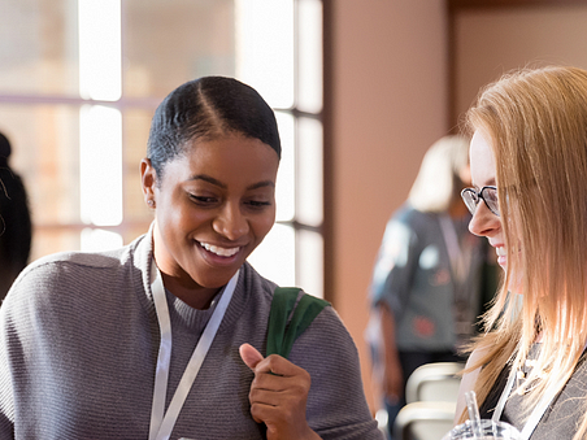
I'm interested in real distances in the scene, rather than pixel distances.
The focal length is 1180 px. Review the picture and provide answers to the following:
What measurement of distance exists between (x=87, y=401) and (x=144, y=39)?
5271 millimetres

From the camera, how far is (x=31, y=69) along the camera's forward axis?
6140 millimetres

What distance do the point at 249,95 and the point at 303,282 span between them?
230 inches

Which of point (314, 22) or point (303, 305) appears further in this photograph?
point (314, 22)

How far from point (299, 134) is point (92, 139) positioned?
1.55m

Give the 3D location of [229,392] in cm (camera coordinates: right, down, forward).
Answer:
(-9, 24, 164)

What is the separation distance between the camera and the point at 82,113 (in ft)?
20.9

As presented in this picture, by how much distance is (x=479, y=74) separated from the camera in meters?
8.28

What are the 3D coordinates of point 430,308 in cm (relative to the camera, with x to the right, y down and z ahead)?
(61, 39, 529)

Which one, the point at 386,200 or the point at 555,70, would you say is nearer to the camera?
the point at 555,70

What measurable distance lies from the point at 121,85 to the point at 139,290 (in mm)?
4969

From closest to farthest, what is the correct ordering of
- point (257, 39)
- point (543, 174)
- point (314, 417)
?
point (543, 174), point (314, 417), point (257, 39)

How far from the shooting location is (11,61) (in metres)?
6.04

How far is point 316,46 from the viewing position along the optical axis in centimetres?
740

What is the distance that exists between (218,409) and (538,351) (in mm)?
440

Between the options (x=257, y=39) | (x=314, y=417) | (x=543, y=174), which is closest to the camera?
(x=543, y=174)

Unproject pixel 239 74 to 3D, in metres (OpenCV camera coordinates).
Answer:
(-0.33, -0.90, 7.30)

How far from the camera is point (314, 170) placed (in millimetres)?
7461

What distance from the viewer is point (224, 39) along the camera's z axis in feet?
23.6

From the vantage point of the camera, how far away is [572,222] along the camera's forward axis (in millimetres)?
1408

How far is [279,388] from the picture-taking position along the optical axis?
160 cm

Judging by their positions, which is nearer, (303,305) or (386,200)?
(303,305)

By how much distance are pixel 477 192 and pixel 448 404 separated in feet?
8.55
